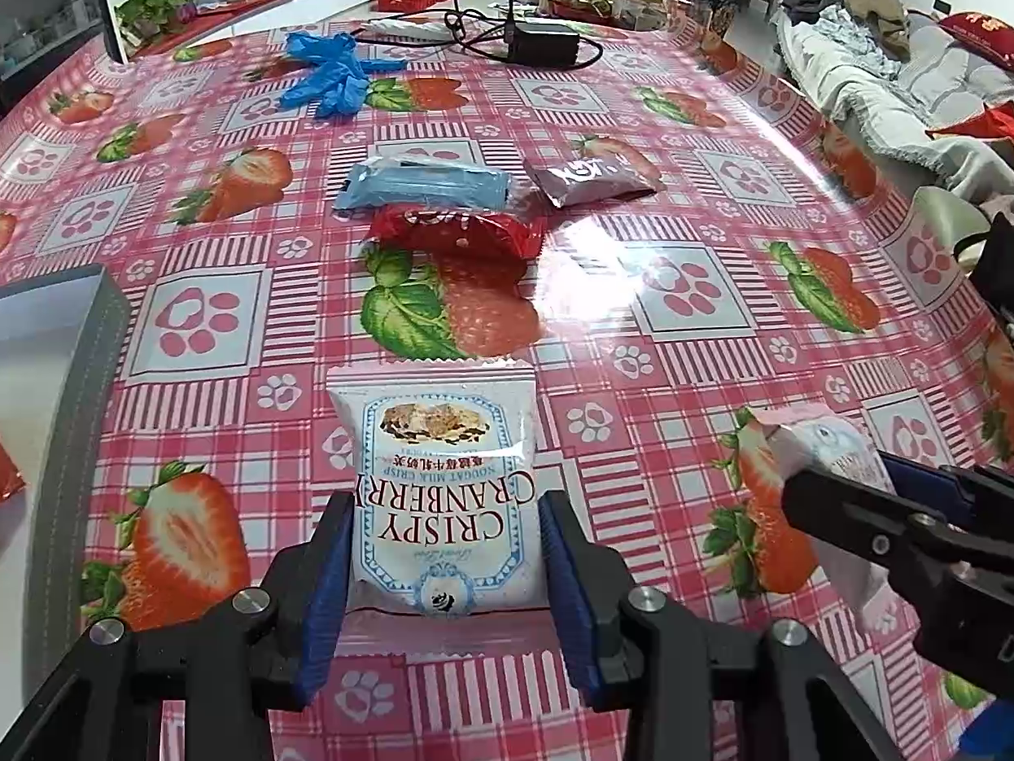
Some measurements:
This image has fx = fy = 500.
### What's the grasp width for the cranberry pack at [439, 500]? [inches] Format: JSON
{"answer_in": 1.6}

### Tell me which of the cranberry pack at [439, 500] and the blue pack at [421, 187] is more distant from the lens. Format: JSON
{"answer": "blue pack"}

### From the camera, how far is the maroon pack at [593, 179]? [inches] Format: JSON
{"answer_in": 10.6}

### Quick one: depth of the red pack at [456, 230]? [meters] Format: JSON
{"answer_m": 0.235}

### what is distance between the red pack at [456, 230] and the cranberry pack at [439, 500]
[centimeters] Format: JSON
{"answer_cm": 15.9}

